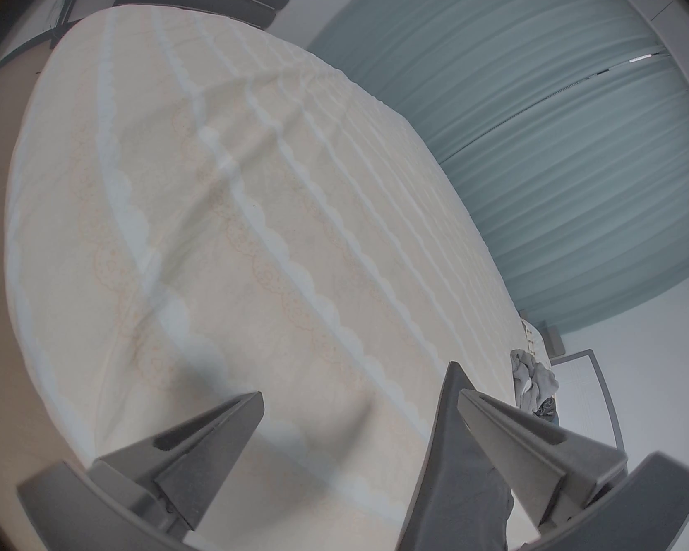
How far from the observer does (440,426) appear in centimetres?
16.0

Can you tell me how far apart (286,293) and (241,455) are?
93 millimetres

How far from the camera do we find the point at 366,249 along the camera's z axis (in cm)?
21.1

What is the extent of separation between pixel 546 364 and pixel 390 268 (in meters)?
1.298

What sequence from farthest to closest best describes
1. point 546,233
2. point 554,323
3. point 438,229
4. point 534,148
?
point 554,323, point 546,233, point 534,148, point 438,229

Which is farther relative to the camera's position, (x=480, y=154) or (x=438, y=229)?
(x=480, y=154)

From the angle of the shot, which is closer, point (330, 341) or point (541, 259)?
point (330, 341)

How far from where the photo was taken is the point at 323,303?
0.148 meters

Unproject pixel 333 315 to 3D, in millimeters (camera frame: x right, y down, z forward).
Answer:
(-8, 28, 150)

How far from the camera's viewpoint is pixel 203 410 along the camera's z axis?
74 mm

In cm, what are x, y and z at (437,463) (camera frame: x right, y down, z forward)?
(7.9, 16.3, 13.5)

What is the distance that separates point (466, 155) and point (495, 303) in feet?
3.641

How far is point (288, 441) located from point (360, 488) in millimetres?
62

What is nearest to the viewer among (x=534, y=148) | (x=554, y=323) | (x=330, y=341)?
(x=330, y=341)

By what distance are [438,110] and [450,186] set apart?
2.185ft

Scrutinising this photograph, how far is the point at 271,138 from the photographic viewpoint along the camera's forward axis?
7.26 inches

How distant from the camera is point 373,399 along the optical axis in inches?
5.43

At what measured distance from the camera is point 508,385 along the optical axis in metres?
0.405

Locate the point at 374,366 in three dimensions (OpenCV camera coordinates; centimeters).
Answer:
(2.3, 6.9, 15.3)

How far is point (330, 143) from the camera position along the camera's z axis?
256 mm

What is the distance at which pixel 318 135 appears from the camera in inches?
9.64

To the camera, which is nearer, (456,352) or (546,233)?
(456,352)

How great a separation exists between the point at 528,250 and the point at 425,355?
1580 millimetres
